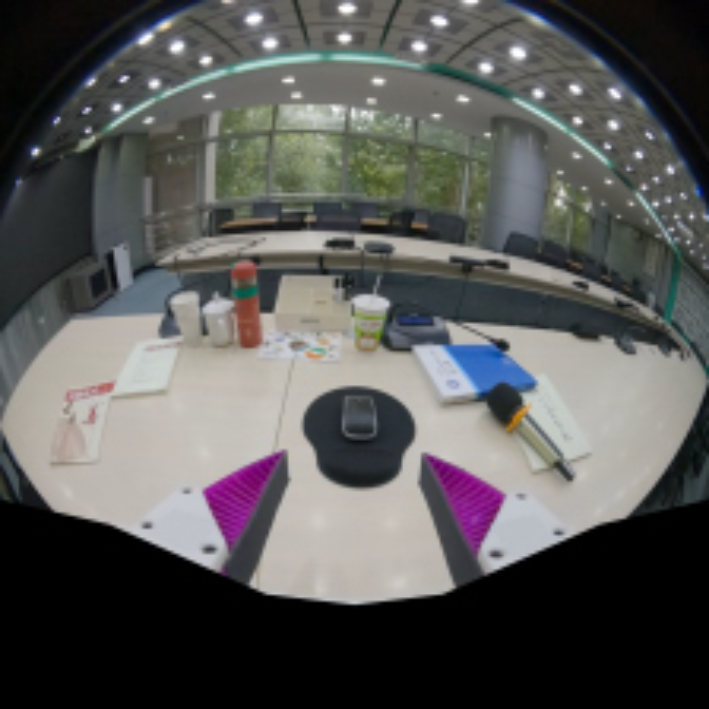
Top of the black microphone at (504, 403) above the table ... 2.6 inches
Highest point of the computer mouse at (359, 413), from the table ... 1.0 inches
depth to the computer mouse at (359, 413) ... 19.9 inches
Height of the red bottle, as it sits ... 8.6 inches
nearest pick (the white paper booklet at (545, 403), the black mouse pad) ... the black mouse pad
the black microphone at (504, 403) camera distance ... 19.6 inches
